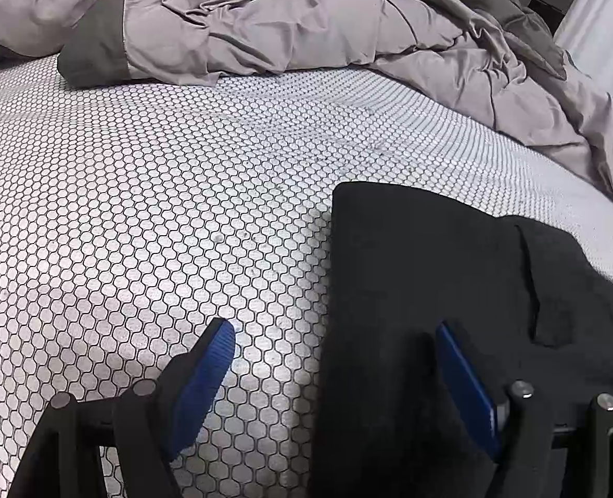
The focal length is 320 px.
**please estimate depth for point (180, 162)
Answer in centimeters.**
24.8

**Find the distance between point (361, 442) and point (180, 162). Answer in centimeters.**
23.9

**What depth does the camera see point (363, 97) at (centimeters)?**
41.1

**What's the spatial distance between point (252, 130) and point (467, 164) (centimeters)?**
26.8

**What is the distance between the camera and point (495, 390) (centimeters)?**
7.4

